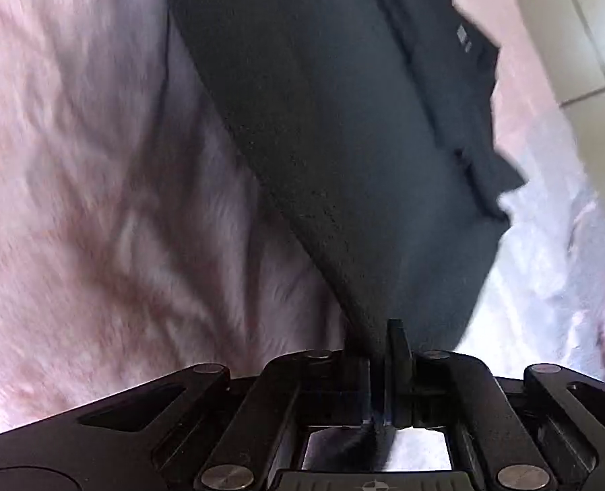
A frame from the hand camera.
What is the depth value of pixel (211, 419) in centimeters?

approximately 8.4 centimetres

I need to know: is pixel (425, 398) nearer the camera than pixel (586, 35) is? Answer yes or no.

yes

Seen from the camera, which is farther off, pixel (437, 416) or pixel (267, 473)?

pixel (437, 416)

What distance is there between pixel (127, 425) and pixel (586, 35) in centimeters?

approximately 242.5 centimetres

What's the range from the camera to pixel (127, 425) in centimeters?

approximately 7.6 centimetres

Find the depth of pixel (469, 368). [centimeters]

approximately 9.2 centimetres

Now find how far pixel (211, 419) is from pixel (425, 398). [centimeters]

approximately 4.3 centimetres

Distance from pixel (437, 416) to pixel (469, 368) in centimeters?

approximately 1.3 centimetres

